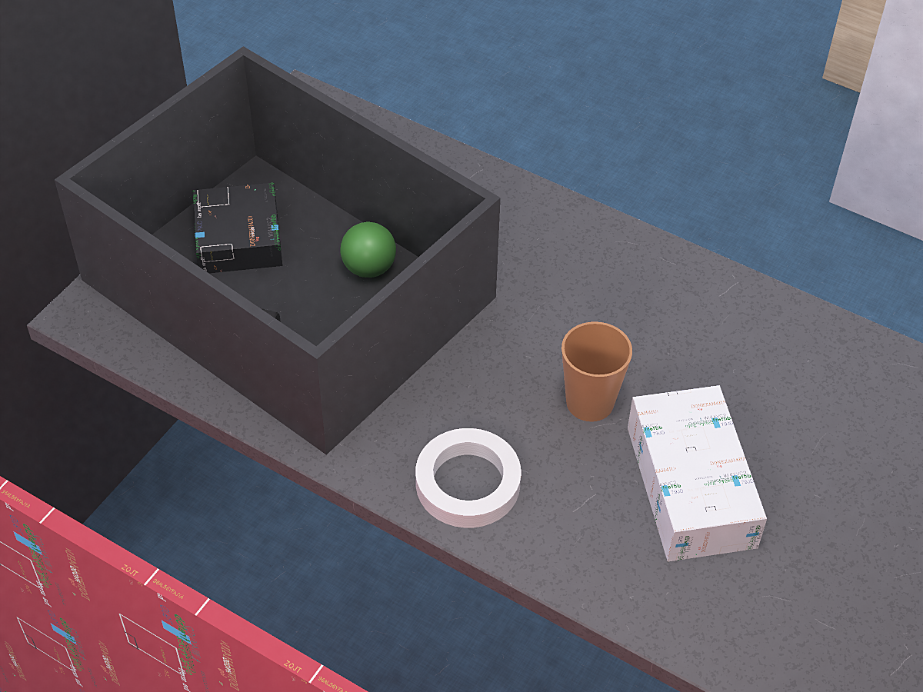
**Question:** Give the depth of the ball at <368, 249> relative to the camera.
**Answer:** 1.79m.

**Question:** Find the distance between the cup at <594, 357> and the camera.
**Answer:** 1.72m.

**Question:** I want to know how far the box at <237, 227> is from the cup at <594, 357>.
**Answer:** 0.46m.

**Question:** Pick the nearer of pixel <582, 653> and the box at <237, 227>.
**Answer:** The box at <237, 227>.

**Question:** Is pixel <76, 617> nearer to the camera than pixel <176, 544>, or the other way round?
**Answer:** Pixel <76, 617>.

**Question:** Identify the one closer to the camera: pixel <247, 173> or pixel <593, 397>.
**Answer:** Pixel <593, 397>.

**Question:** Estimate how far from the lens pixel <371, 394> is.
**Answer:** 1.70m.

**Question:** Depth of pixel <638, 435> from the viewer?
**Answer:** 1.66m.

